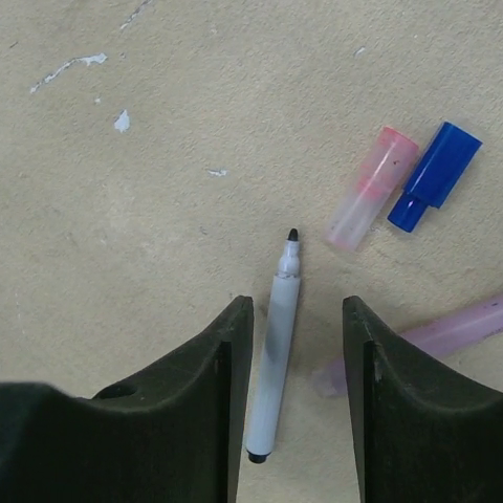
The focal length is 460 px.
Operator: Would swinging the camera right bring the blue cap near <455, 146> closer to the middle of the image?
Robot: yes
Operator: Which vertical line of a 3x3 composition grid lies closer to the blue cap near <455, 146>: left or right?
Robot: right
